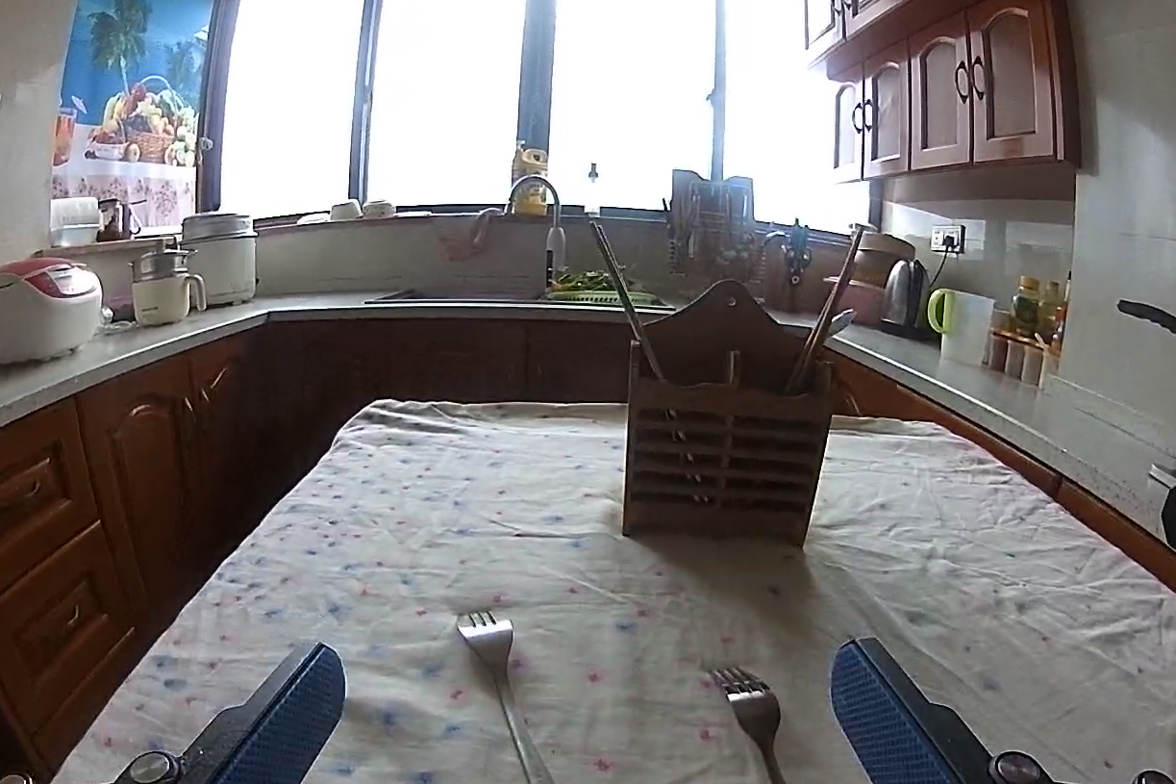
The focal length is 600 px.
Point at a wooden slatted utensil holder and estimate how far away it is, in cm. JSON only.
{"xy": [719, 456], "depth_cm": 41.0}
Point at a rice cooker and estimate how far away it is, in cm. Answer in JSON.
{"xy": [223, 240], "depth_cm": 149.3}
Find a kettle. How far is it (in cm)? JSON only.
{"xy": [907, 283], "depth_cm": 140.5}
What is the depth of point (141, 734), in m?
0.204
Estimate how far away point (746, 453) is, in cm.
40.8
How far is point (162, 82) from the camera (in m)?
1.381
